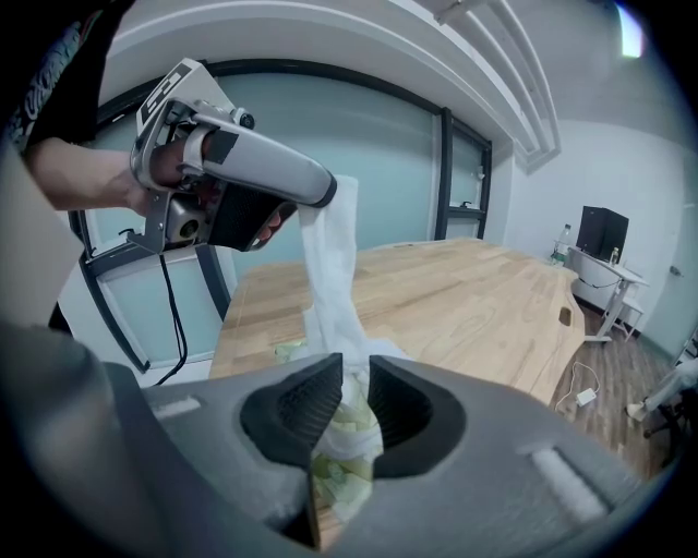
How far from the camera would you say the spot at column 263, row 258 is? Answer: roughly 89.6 centimeters
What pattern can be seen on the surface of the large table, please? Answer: Light wood grain
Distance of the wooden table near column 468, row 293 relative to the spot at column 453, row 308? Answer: roughly 9.6 centimeters
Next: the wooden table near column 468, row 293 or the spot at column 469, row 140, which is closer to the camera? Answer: the wooden table near column 468, row 293
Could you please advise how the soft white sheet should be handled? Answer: Grip it gently and pull it slowly and steadily so that it doesn't tear.
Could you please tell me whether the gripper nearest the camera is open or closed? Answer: It is nearly closed, with only a narrow gap between its black jaws.
